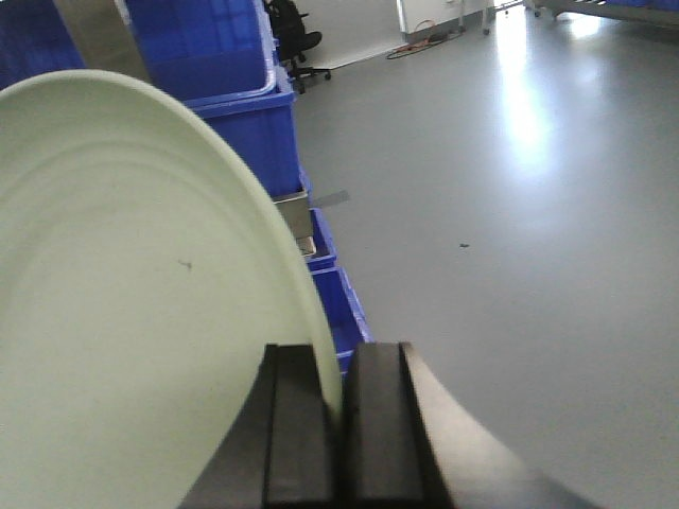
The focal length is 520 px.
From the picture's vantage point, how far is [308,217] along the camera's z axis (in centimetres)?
78.0

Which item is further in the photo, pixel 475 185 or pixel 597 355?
pixel 475 185

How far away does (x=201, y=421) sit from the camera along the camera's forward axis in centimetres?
16.1

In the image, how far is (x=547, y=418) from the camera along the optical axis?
1197 millimetres

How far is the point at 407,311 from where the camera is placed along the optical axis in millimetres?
1658

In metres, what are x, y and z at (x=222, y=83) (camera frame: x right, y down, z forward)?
(-0.198, -0.266, 0.909)

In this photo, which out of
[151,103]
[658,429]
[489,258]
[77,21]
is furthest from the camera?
[489,258]

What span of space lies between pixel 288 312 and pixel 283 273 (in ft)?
0.042

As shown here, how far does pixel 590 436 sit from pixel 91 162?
122.8cm

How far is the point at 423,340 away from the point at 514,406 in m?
0.334

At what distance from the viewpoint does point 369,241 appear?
209.6 centimetres

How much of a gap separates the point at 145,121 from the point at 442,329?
147.5 centimetres

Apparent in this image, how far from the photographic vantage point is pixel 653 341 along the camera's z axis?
50.94 inches

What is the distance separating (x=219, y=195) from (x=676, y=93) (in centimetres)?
286.0

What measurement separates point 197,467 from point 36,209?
3.91 inches

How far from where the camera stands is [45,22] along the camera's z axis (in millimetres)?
843

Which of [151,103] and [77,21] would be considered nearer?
[151,103]

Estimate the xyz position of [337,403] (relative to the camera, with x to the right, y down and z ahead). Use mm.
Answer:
(0, 31, 98)

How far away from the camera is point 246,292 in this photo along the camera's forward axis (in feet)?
0.493

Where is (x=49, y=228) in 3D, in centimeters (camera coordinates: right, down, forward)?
(-9.7, -0.3, 17.9)

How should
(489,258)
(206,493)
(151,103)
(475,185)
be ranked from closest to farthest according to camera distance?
1. (206,493)
2. (151,103)
3. (489,258)
4. (475,185)

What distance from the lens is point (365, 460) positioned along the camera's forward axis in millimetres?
82
